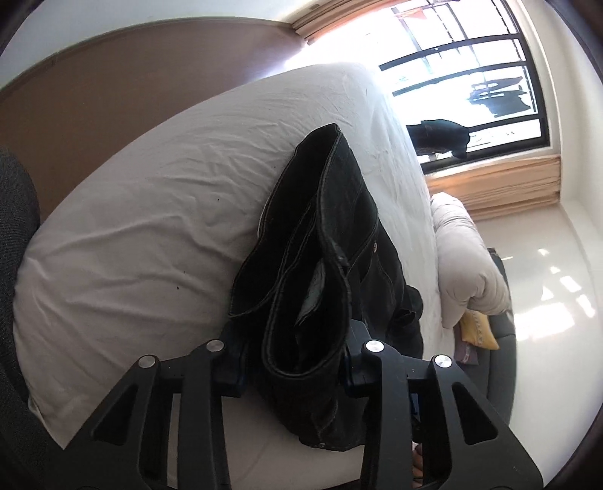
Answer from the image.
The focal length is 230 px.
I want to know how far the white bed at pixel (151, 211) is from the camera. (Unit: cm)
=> 10.8 centimetres from the camera.
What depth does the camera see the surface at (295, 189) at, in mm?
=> I'd estimate 176 millimetres.
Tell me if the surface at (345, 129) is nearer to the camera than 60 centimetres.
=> Yes.
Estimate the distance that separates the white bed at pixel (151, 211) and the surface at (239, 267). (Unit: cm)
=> My estimate is 6.4 centimetres.
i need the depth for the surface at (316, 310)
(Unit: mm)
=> The surface at (316, 310) sits about 100 millimetres away.
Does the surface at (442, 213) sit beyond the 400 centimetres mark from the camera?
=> No.
